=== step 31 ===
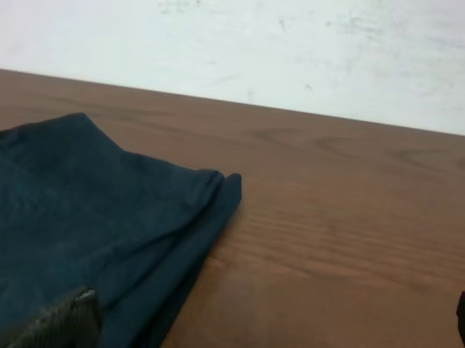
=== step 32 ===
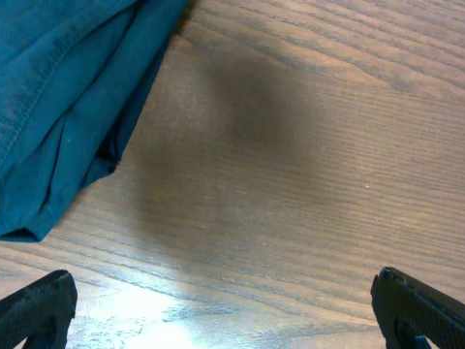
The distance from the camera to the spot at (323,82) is 247 millimeters.
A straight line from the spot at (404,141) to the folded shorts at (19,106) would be 264 millimeters long.
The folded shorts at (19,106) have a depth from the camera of 169 millimeters.
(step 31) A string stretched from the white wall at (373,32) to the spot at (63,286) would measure 487 millimeters.
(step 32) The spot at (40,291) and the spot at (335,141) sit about 214 millimeters from each other.
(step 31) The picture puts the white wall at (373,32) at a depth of 513 millimeters.
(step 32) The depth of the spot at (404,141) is 248 millimeters.
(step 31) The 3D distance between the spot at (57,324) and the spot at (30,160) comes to 317 millimeters.
